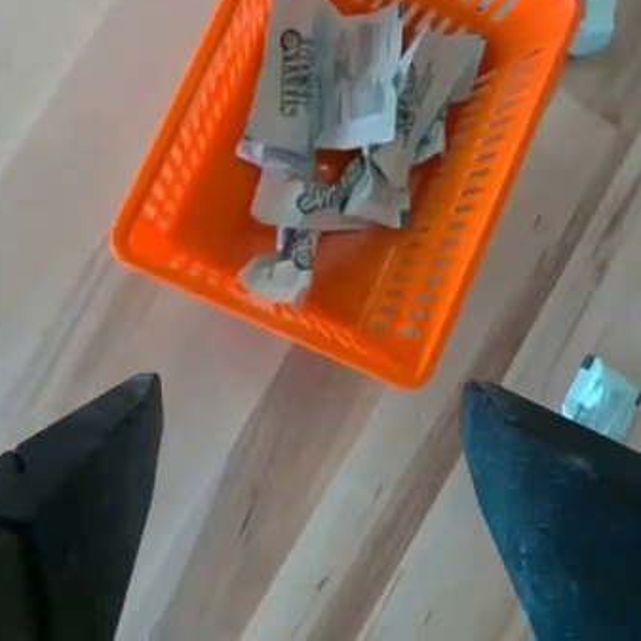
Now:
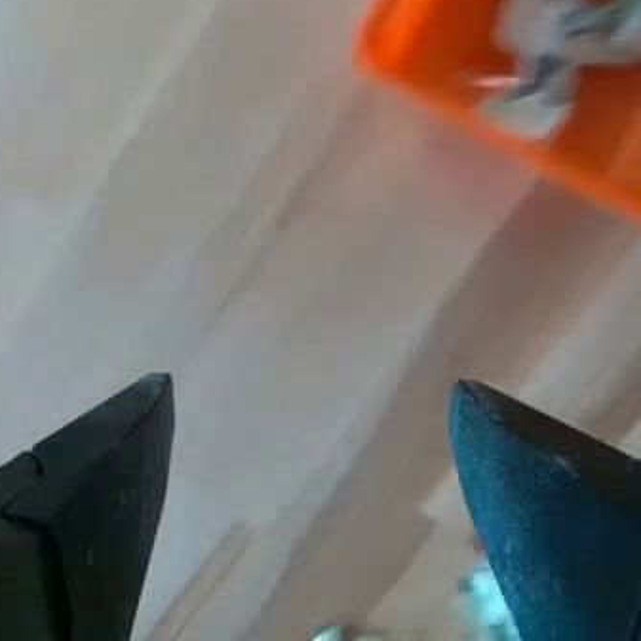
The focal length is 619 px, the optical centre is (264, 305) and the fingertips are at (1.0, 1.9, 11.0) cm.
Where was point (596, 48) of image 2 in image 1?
[330, 220]
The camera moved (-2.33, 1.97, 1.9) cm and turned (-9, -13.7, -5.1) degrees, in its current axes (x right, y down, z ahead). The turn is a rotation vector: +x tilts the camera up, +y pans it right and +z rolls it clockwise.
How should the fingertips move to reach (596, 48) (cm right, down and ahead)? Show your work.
Match in image 1: (330, 220)
Lens distortion: small
With the camera's turn undone = (330, 220) rotated by (9, 13.7, 5.1) degrees = (505, 123)
Parallax in x = 505 - 596 = -91 px
Pixels from centre = 505 - 264 = 241 px
Depth = (focal length * move right - pixels from centre * move ahead) / parallax = (619 * (-2.33) - 241 * 1.9) / (-91) = (-1442.27 - 457.9) / (-91) = -1900.17 / (-91) = 20.9 cm
Right of the camera ≈ 11.3 cm
Down from the camera ≈ -8.8 cm
Offset = (right, down, depth) - fingertips = (11.3, -8.8, 20.9) - (1.0, 1.9, 11.0) = (10.3, -10.7, 9.9) cm
Is that point where the fingertips would close? no
